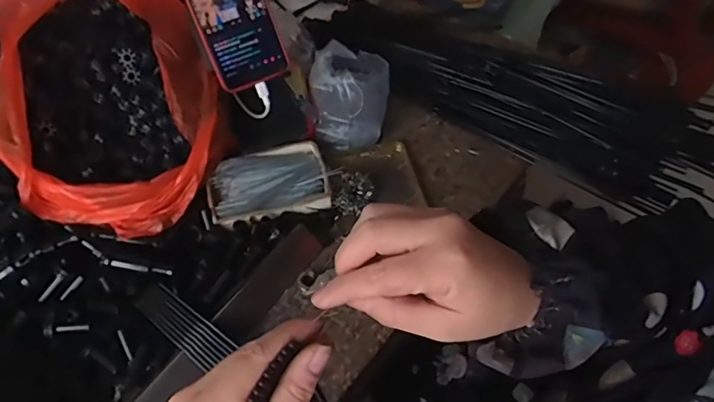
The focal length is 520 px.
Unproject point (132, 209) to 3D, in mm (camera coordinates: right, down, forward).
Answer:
(-216, 8, 497)

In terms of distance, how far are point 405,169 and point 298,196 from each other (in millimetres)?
132

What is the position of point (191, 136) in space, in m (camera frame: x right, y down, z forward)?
(-0.166, -0.064, 0.515)

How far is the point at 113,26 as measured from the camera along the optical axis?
1.852 feet

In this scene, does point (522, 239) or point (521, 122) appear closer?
point (522, 239)

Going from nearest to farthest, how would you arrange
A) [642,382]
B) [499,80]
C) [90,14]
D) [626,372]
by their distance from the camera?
[642,382] < [626,372] < [90,14] < [499,80]

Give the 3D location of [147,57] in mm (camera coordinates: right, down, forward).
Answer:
(-220, -150, 543)

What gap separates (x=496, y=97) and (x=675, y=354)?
395mm

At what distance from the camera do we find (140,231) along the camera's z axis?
20.13 inches

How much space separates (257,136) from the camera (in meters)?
0.59

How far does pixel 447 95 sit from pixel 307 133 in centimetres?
18.7

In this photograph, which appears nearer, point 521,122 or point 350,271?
point 350,271

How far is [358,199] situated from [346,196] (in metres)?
0.01

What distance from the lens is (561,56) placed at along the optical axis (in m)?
1.35

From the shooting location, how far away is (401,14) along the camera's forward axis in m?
0.76

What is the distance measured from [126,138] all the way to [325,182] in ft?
0.69

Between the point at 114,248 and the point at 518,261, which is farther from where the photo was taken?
the point at 114,248

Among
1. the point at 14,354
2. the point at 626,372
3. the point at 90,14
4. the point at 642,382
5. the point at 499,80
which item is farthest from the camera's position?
the point at 499,80

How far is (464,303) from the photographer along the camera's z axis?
0.862ft

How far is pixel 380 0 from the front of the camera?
2.671 feet

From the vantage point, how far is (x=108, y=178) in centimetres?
52.9

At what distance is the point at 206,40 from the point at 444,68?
0.30m

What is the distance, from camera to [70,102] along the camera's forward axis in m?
0.53
